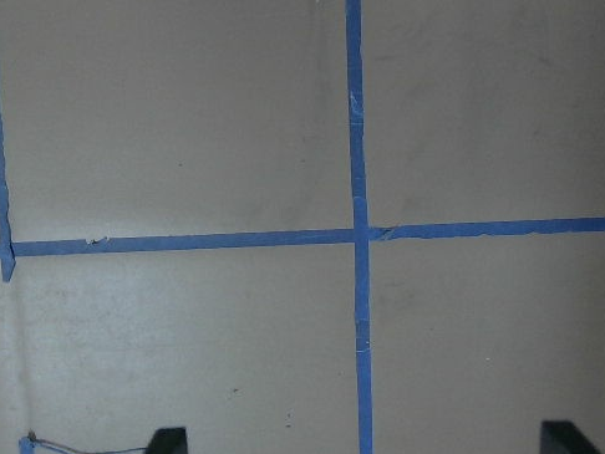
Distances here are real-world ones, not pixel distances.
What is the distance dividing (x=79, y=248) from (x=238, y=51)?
174mm

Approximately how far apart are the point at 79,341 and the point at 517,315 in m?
0.315

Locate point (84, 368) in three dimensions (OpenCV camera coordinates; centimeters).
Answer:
(-15.6, 10.2, 41.8)

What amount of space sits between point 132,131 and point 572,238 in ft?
1.039

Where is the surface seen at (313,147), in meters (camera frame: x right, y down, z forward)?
(0.007, -0.055, 0.399)

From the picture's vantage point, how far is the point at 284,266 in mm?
410

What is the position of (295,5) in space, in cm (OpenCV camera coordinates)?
(-0.5, -14.8, 38.6)

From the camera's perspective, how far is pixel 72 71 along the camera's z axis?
39.1 cm

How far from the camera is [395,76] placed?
1.290 feet

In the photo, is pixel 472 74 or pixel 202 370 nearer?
pixel 472 74

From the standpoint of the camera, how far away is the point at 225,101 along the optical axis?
394mm

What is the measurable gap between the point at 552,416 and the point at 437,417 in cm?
8.6

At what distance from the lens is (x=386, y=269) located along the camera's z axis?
1.348ft

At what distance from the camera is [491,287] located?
41.3 cm

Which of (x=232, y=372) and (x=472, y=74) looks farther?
(x=232, y=372)

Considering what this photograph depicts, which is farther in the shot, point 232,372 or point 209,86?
point 232,372

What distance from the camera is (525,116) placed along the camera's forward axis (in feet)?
1.305

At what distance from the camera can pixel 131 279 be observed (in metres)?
0.410

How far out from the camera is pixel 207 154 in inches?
15.70

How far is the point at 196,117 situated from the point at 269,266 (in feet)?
0.376

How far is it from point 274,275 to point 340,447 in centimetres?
13.9
